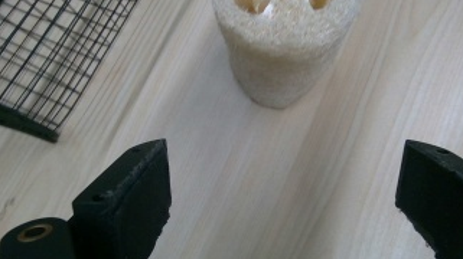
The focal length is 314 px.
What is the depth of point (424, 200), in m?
0.086
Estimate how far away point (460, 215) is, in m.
0.073
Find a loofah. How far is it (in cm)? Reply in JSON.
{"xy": [283, 23], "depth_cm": 12.7}
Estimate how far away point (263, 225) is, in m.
0.183
